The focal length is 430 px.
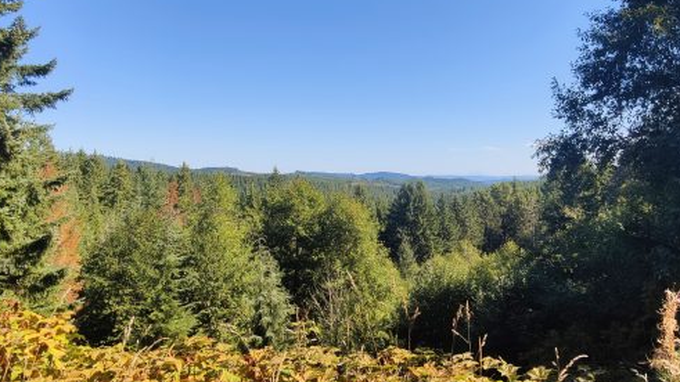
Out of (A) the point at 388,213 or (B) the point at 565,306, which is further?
(A) the point at 388,213

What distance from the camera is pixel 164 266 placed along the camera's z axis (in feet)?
54.4

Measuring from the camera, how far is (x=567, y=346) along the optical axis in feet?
31.4

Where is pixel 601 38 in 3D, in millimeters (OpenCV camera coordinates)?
(7189, -4199, 10995)

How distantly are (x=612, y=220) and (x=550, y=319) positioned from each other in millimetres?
3182

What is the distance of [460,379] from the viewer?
2.51m

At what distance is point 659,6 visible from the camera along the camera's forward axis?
10.1 m

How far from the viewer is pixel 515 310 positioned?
1263 centimetres

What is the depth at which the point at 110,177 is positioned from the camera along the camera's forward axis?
222 feet

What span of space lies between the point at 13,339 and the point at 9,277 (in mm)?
10299

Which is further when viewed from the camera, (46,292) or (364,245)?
(364,245)

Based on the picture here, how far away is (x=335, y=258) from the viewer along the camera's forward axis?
26156 millimetres

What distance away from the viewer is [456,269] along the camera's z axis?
61.7ft

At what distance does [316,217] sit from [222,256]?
9500 millimetres

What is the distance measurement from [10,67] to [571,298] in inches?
582

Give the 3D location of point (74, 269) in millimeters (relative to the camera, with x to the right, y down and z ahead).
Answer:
(-7227, 2065, 12242)

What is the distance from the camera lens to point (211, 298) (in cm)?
1865

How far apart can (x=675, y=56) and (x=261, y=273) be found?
1716cm

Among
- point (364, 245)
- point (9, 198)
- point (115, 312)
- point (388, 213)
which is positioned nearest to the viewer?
point (9, 198)

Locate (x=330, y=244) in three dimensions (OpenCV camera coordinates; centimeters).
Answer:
(-50, 317, 2690)

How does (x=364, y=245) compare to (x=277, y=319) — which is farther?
(x=364, y=245)

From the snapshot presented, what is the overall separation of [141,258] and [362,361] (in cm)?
1478

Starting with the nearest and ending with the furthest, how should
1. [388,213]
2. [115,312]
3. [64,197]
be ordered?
[64,197], [115,312], [388,213]
